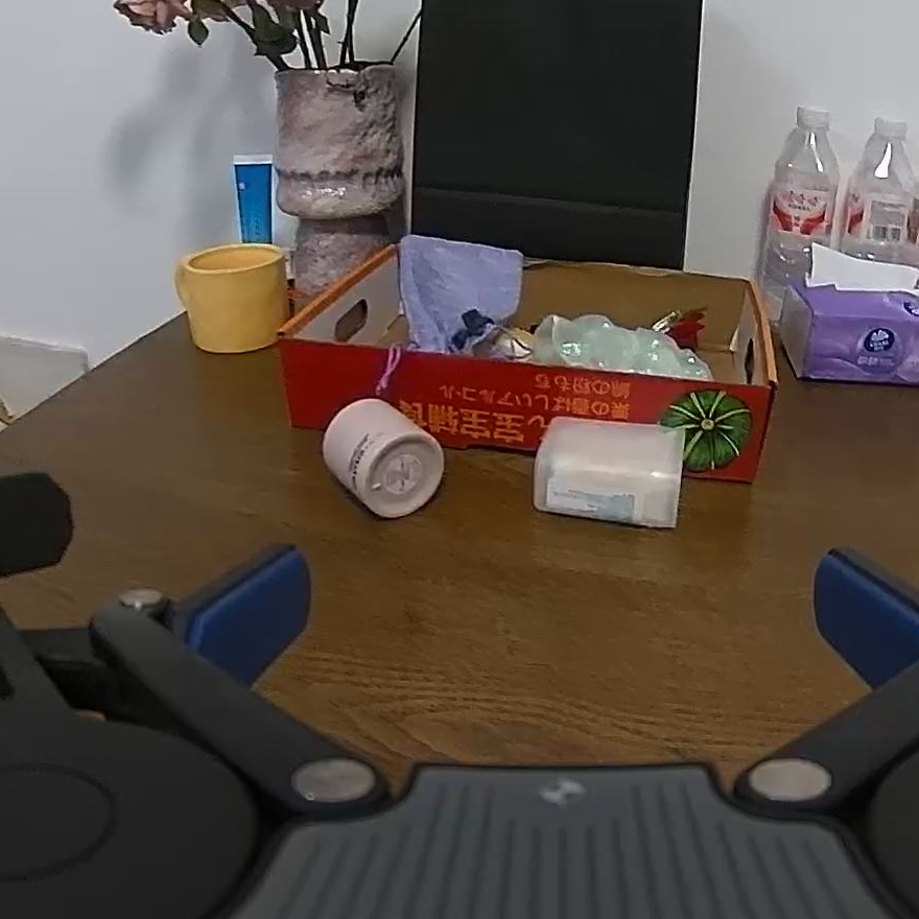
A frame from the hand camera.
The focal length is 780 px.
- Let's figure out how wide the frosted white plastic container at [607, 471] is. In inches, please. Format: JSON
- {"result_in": 3.3}
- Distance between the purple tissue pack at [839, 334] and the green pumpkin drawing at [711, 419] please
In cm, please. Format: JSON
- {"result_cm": 21.6}
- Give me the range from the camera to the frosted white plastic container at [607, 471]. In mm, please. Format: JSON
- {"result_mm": 435}
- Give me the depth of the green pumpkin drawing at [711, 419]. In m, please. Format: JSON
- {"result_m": 0.474}
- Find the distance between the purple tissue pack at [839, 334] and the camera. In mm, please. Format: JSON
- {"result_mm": 627}
